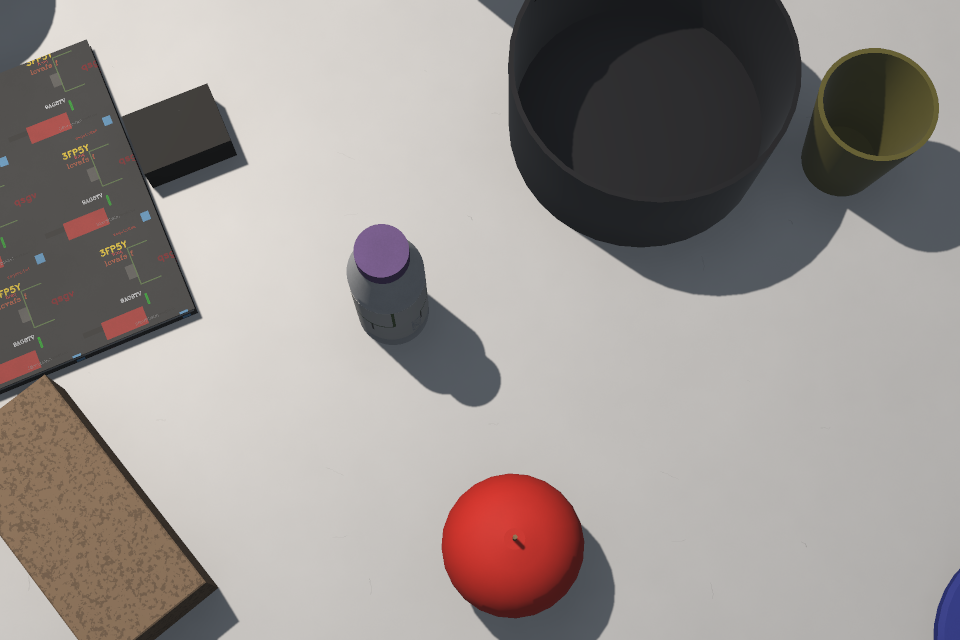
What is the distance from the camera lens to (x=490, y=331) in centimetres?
90.6

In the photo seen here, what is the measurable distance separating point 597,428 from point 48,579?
331mm

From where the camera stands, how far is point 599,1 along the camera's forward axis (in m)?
0.938

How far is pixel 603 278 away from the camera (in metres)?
0.914

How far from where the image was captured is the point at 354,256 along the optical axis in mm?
783

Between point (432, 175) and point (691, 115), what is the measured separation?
0.558 ft

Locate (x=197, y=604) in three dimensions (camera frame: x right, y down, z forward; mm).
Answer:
(-166, 167, 862)

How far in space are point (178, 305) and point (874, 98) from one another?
445 mm

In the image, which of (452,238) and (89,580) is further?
(452,238)

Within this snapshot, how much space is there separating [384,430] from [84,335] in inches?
7.55

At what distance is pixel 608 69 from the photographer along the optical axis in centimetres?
94.5

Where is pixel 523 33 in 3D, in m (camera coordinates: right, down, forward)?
(0.026, -0.172, 0.880)

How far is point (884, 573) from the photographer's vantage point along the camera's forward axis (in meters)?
0.871

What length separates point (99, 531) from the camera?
2.722 feet

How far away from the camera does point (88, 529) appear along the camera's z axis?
2.723ft
